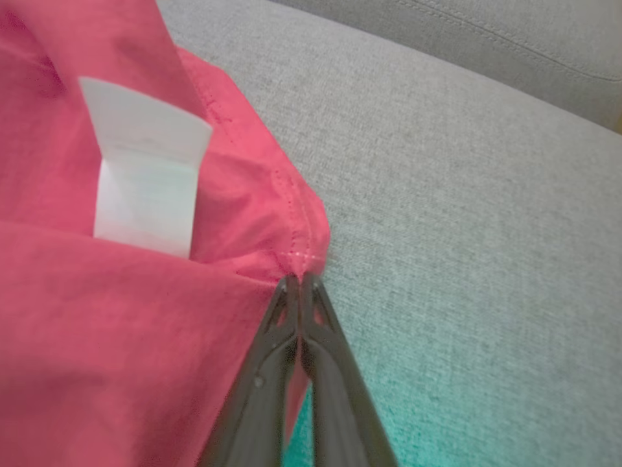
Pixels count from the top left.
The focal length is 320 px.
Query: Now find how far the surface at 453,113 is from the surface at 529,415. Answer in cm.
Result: about 14.1cm
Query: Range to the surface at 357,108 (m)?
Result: about 0.157m
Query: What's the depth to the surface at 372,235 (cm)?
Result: about 12.1cm
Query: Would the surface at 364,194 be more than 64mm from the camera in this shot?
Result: yep
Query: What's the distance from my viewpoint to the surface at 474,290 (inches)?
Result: about 4.7in
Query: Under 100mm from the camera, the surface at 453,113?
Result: nope
